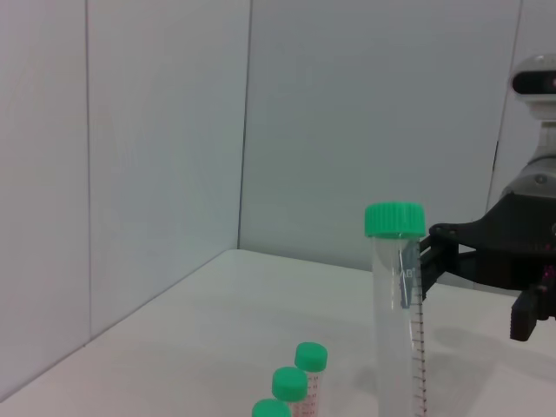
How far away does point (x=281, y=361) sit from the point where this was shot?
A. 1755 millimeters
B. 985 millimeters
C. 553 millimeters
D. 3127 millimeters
C.
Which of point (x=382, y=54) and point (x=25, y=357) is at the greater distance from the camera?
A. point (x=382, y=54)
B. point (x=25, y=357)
A.
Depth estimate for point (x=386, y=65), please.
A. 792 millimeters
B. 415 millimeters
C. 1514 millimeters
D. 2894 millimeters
A.
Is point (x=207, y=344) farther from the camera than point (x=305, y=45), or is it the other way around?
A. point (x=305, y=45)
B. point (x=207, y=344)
A.
